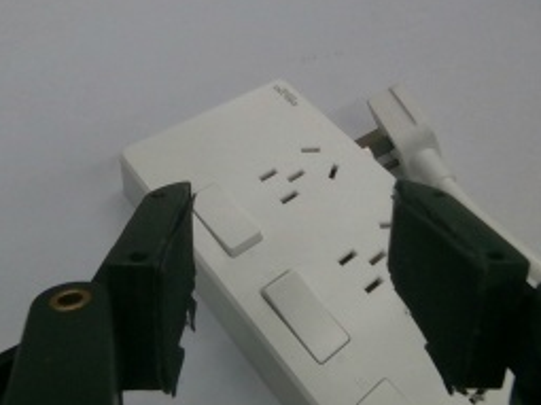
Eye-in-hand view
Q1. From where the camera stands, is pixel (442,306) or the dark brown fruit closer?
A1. no dark brown fruit in view

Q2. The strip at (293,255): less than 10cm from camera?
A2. nope

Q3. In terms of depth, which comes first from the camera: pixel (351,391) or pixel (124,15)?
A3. pixel (351,391)

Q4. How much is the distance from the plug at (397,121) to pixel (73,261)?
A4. 14.2cm

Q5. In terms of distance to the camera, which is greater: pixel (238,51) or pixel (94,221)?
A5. pixel (238,51)

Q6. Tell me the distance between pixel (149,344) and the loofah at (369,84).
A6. can't see any loofah

